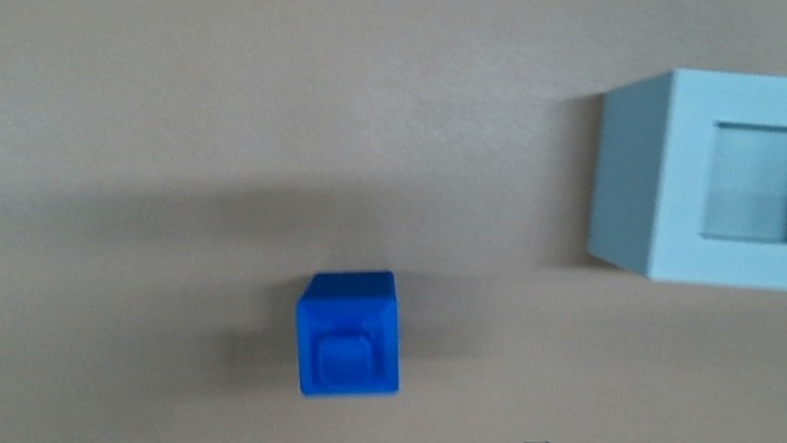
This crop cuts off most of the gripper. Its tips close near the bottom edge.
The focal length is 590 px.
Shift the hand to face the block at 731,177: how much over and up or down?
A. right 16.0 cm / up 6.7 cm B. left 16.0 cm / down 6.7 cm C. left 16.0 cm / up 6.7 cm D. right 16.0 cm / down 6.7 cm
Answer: A
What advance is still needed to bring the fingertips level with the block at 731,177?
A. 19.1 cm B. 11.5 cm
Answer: B
